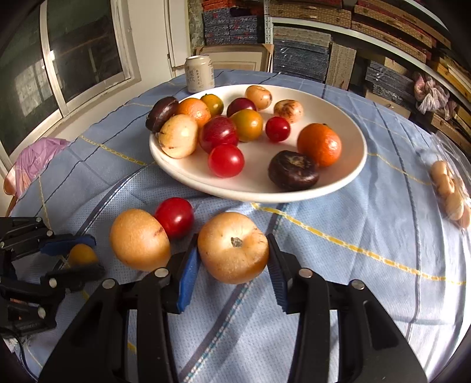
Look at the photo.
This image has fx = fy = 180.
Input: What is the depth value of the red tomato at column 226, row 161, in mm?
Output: 149 mm
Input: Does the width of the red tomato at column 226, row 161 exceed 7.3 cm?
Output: no
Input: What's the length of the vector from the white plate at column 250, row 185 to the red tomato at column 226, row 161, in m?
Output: 0.03 m
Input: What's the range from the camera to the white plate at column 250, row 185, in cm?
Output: 16 cm
